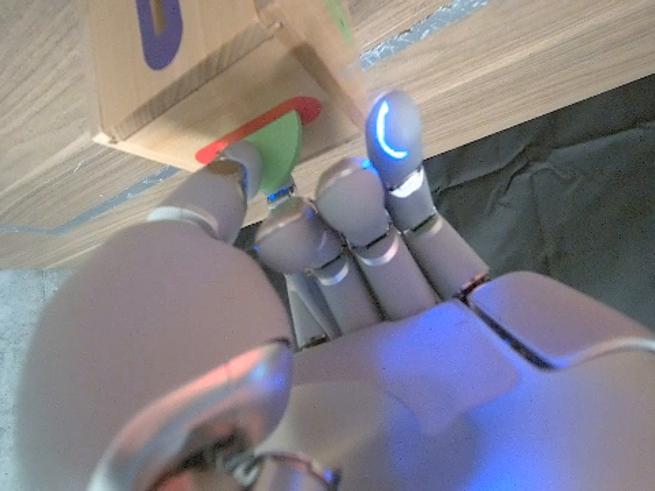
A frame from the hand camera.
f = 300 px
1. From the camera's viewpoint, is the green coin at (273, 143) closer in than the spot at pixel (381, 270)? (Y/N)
N.
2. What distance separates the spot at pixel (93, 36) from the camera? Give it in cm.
12.0
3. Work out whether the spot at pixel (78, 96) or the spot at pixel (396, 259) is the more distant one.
spot at pixel (78, 96)
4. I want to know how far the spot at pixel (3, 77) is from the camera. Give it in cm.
19.2
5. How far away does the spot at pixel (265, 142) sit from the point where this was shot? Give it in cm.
12.3
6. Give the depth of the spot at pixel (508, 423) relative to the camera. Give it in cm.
5.2
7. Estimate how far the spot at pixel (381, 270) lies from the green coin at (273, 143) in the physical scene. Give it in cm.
6.5
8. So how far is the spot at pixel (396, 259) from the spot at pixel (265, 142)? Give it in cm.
6.9
